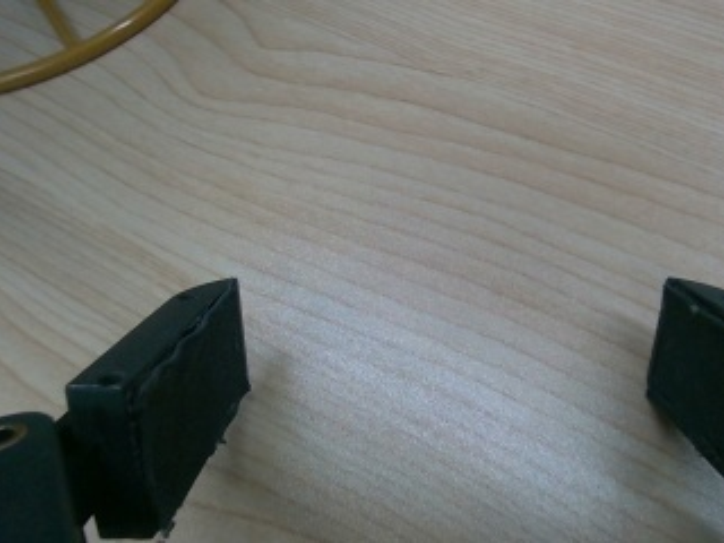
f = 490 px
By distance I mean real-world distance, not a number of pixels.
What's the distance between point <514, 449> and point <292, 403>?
4.6 centimeters

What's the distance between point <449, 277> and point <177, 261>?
6.6 centimeters

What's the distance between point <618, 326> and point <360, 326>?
5.6 centimeters

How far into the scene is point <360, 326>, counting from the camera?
10.9 centimeters

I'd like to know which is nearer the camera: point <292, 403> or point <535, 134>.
point <292, 403>

